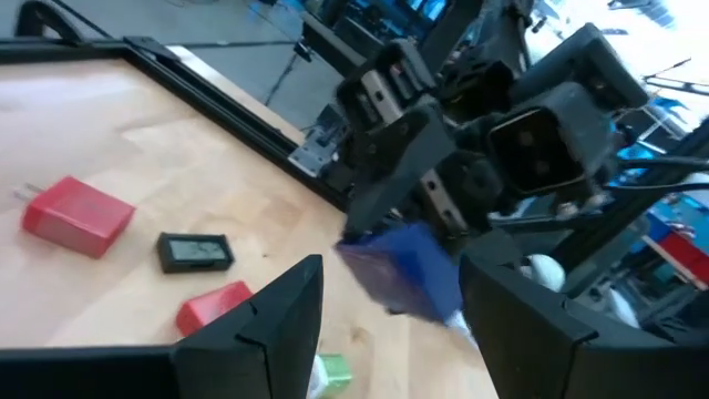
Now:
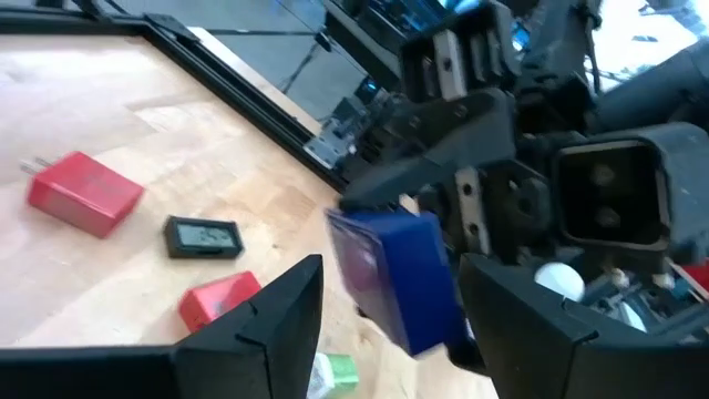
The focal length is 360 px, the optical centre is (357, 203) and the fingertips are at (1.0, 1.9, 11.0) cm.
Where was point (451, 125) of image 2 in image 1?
[403, 145]
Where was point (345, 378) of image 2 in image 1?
[338, 376]
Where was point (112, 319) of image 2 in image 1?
[112, 334]
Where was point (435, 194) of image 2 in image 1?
[410, 197]
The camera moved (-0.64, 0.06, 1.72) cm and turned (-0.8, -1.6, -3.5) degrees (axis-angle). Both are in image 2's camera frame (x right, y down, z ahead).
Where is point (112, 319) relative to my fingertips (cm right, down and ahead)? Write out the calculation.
Same point in image 1: (112, 334)
Lens distortion: small
Without the rotation = (112, 334) rotated by (0.8, 1.6, 3.5) degrees = (120, 311)
Disparity in x = 120 − 112 = 8 px, too small to triangulate
Depth by eye ≈ 23.2 cm
Right of the camera ≈ -16.0 cm
Down from the camera ≈ 7.6 cm
Offset = (right, down, depth) − fingertips = (-16.0, 7.6, 23.2) − (1.0, 1.9, 11.0) = (-17.0, 5.7, 12.2) cm
Would the fingertips close on that exact spot? no
